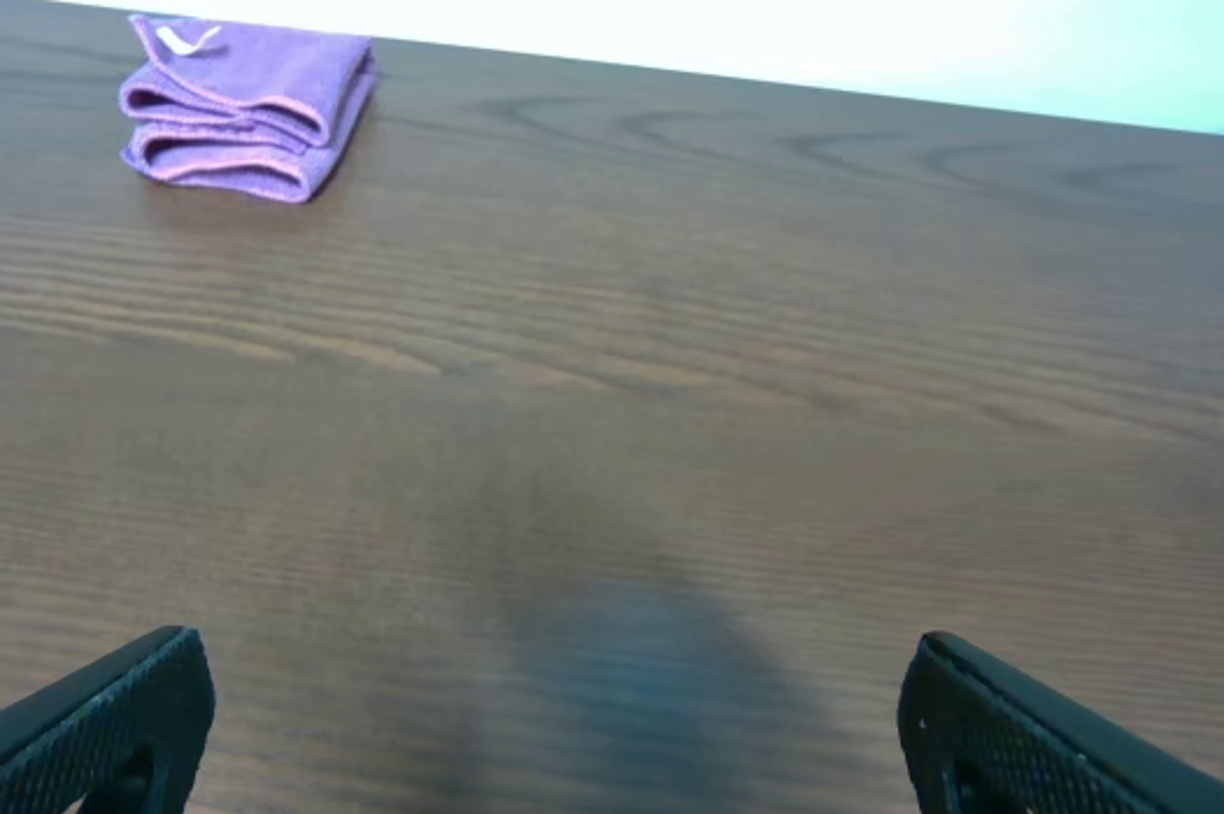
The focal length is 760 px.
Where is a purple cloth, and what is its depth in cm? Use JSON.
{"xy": [247, 108], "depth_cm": 37.7}
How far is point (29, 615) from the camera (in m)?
0.229
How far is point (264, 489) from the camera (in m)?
0.270
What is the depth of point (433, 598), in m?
0.246
